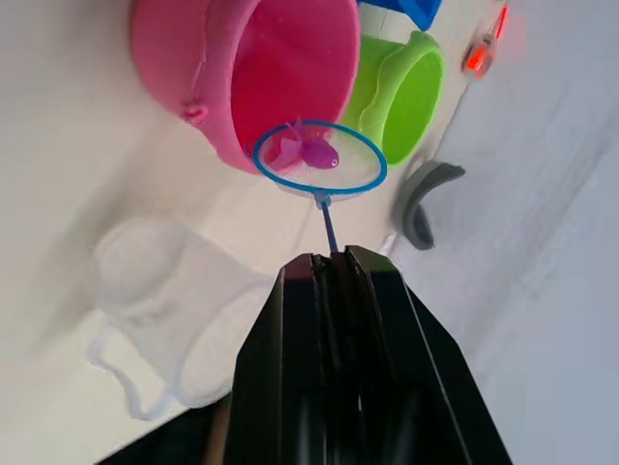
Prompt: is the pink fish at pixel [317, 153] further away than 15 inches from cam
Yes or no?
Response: No.

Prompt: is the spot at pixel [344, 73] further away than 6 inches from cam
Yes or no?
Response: Yes.

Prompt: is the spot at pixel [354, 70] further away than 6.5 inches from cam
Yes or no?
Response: Yes.

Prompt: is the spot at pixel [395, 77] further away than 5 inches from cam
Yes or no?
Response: Yes.

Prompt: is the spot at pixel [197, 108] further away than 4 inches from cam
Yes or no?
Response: Yes.

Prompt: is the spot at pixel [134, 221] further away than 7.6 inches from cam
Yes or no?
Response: Yes.

